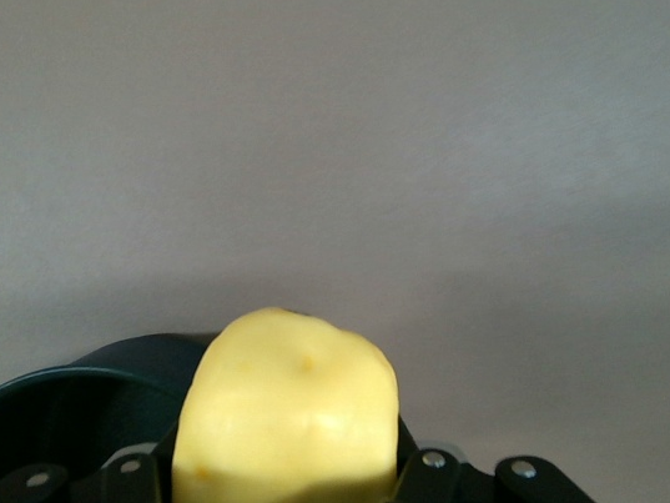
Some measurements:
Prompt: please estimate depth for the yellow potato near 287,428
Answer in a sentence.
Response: The image puts the yellow potato near 287,428 at a depth of 119 millimetres.

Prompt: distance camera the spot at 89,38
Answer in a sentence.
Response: The camera's distance to the spot at 89,38 comes out to 270 millimetres.

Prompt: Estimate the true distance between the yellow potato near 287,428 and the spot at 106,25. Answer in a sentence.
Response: Taking depth into account, the yellow potato near 287,428 and the spot at 106,25 are 259 millimetres apart.

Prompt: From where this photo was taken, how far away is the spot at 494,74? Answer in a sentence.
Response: The spot at 494,74 appears at a camera distance of 268 millimetres.

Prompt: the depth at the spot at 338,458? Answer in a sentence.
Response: The distance between the lens and the spot at 338,458 is 118 millimetres.

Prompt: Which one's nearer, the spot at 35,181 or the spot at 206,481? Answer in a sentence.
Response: Of the spot at 206,481 and the spot at 35,181, the one nearer the lens is the spot at 206,481.

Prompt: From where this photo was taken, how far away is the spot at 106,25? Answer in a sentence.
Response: In this image, the depth of the spot at 106,25 is roughly 270 millimetres.

